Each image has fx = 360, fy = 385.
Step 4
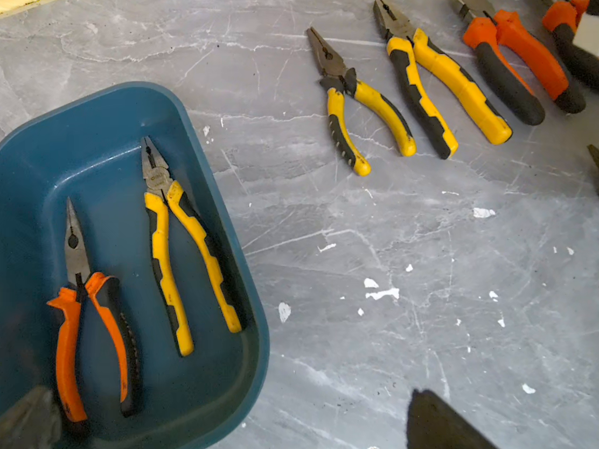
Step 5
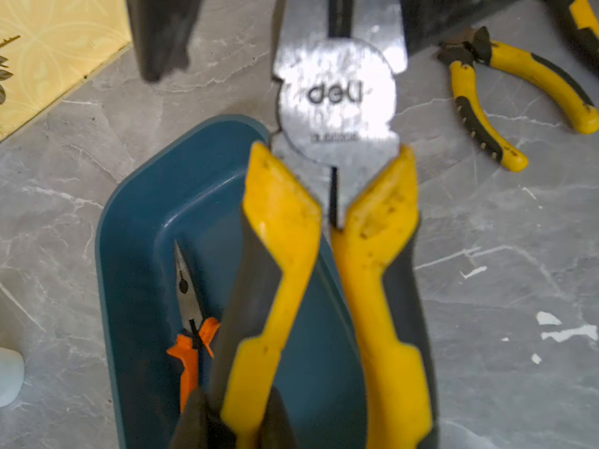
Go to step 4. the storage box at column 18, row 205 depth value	251 mm
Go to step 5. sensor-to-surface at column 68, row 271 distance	353 mm
